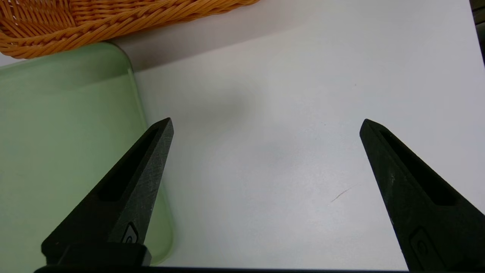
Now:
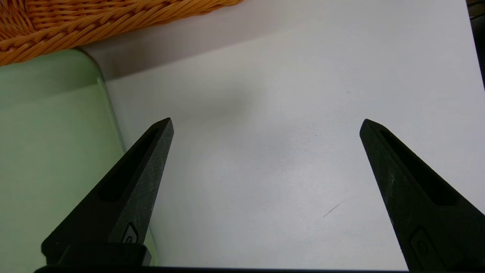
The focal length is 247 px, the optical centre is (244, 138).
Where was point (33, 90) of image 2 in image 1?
[71, 79]
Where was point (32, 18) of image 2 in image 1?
[74, 16]
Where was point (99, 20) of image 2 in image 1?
[137, 14]
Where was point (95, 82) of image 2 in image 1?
[126, 73]
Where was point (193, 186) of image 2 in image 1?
[209, 169]
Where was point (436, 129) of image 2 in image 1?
[441, 122]
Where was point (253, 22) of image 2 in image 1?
[268, 20]
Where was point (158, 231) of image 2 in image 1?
[176, 210]
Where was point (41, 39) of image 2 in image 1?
[88, 30]
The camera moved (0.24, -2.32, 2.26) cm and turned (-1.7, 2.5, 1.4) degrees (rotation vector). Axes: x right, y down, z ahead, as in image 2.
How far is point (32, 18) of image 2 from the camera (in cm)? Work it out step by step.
Same point in image 1: (74, 16)
Lens distortion: small
Corrected for the turn = (74, 16) rotated by (1.7, -2.5, -1.4) degrees = (52, 7)
Disparity in x = 52 - 32 = 20 px
Pixels from centre = 52 - 244 = -192 px
Depth = (focal length * move right - pixels from centre * move ahead) / disparity = (247 * 0.24 - (-192) * 2.26) / 20 = (59.28 - (-433.92)) / 20 = 493.2 / 20 = 24.7 cm
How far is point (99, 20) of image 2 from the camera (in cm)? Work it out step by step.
Same point in image 1: (137, 14)
Lens distortion: small
Corrected for the turn = (137, 14) rotated by (1.7, -2.5, -1.4) degrees = (119, 5)
Disparity in x = 119 - 99 = 20 px
Pixels from centre = 119 - 244 = -125 px
Depth = (focal length * move right - pixels from centre * move ahead) / disparity = (247 * 0.24 - (-125) * 2.26) / 20 = (59.28 - (-282.5)) / 20 = 341.78 / 20 = 17.1 cm
